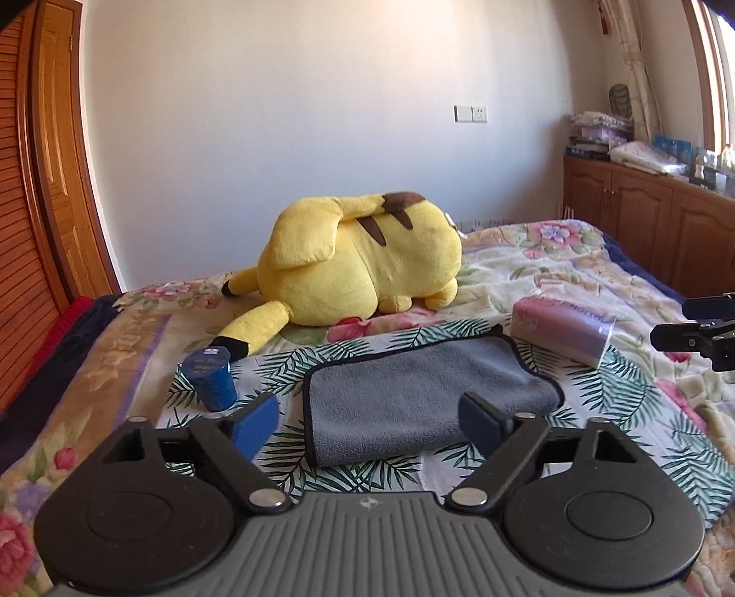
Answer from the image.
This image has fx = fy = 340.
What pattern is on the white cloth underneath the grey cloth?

It has a pattern of dark green leaves.

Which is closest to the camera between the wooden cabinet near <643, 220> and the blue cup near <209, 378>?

blue cup

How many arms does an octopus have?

An octopus has eight arms.

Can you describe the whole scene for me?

This is a bedroom with a bed covered in floral bedding, and a big yellow plush toy is lying on it. A grey cloth with dark edging is spread out in front of the toy, with a blue container and a pink pack nearby. Wooden cabinets stand by the window on the right, and black gripper parts show at the bottom.

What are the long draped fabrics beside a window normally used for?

Blocking light and giving privacy

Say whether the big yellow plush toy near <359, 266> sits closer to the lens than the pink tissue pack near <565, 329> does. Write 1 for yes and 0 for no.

0

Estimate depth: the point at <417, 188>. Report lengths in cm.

153.9

